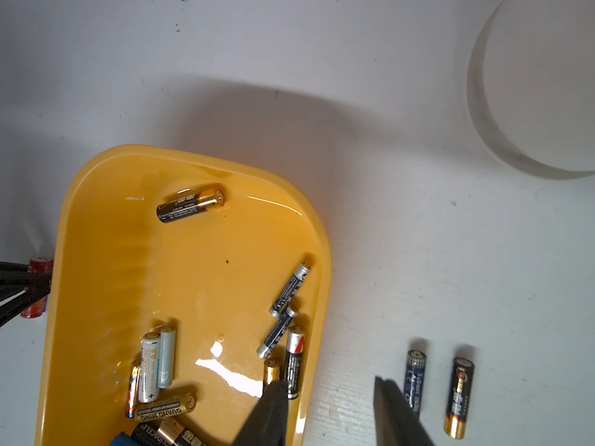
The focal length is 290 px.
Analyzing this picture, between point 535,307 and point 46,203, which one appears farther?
point 46,203

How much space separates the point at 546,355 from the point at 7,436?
1.510 feet

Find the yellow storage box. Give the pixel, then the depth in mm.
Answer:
[191,278], 239 mm

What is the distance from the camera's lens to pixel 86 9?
0.257 m

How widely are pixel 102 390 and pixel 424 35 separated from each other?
336 mm

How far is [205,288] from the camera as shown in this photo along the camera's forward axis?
236 mm

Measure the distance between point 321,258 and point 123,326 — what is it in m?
0.181

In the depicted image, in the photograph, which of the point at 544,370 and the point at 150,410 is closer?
the point at 544,370

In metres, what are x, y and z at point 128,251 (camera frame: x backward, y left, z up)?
(-0.230, 0.124, -0.020)

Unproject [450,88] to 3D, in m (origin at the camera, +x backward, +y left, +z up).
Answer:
(-0.193, -0.107, 0.087)

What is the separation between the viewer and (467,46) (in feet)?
0.624

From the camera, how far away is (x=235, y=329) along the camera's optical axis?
23.1 centimetres

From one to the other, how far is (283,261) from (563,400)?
21.7 cm

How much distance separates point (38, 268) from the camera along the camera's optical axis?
261mm

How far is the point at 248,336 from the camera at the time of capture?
0.751ft

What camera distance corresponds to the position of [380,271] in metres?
0.207

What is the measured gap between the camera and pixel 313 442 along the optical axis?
222 mm

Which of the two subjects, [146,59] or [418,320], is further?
[146,59]
